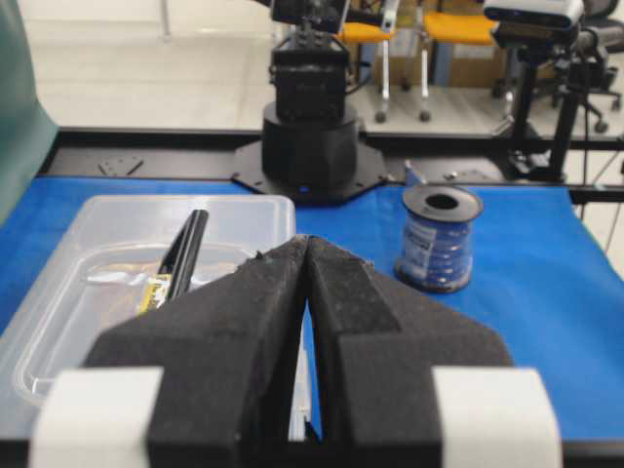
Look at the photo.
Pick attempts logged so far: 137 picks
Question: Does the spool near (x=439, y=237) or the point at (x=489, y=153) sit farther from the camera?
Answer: point at (x=489, y=153)

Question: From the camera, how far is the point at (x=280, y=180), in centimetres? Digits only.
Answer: 78.8

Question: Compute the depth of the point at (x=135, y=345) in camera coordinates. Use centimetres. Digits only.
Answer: 6.4

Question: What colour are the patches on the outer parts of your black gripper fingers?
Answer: White

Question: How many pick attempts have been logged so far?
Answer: 137 picks have been logged so far.

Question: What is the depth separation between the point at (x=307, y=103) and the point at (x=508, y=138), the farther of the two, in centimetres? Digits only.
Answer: 18.5

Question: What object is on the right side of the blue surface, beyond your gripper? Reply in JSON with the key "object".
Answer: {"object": "spool"}

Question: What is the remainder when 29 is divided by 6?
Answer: Five

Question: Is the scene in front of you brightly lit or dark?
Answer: Brightly lit

